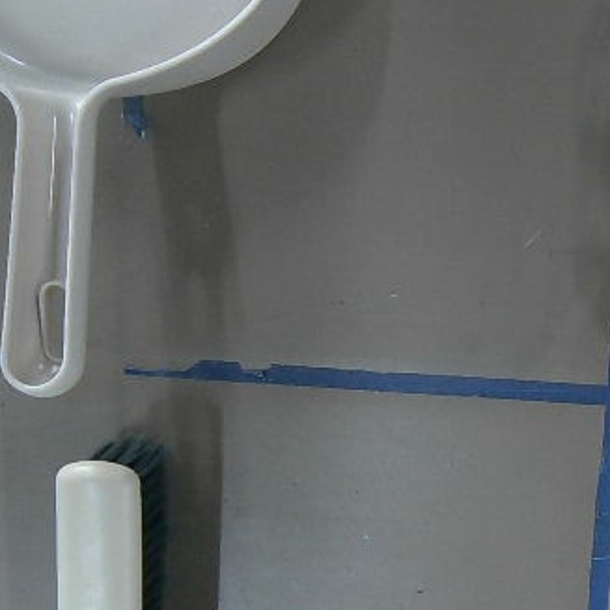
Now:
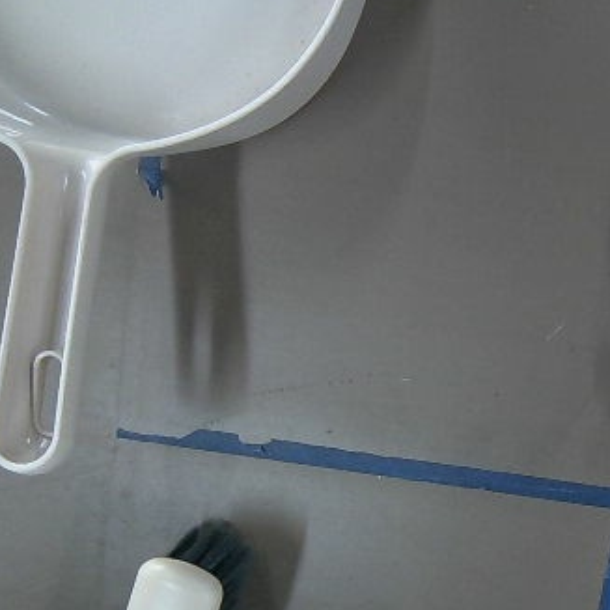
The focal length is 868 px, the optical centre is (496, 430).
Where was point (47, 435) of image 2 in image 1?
[58, 361]
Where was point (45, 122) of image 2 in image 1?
[30, 73]
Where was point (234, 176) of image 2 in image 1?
[212, 115]
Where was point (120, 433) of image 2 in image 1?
[127, 370]
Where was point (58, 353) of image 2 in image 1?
[61, 282]
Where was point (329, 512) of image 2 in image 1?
[331, 430]
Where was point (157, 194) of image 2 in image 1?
[143, 135]
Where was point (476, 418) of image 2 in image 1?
[464, 328]
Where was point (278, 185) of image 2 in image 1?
[257, 118]
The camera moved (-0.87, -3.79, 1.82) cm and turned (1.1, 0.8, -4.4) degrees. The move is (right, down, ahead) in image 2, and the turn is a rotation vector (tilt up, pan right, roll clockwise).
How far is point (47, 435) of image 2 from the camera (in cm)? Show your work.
In image 1: (58, 361)
Lens distortion: small
With the camera's turn undone = (58, 361) rotated by (-1.1, -0.8, 4.4) degrees = (49, 343)
Shift in y = 343 − 435 = -92 px
Pixels from centre = 343 − 430 = -87 px
Depth = (focal length × move down − pixels from centre × move ahead) / shift = (868 × (-3.79) − (-87) × 1.82) / (-92) = (-3289.72 − (-158.34)) / (-92) = -3131.38 / (-92) = 34.0 cm
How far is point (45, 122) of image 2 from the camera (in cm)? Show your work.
In image 1: (30, 73)
Lens distortion: small
With the camera's turn undone = (30, 73) rotated by (-1.1, -0.8, 4.4) degrees = (46, 55)
Shift in y = 55 − 122 = -67 px
Pixels from centre = 55 − 430 = -375 px
Depth = (focal length × move down − pixels from centre × move ahead) / shift = (868 × (-3.79) − (-375) × 1.82) / (-67) = (-3289.72 − (-682.5)) / (-67) = -2607.22 / (-67) = 38.9 cm
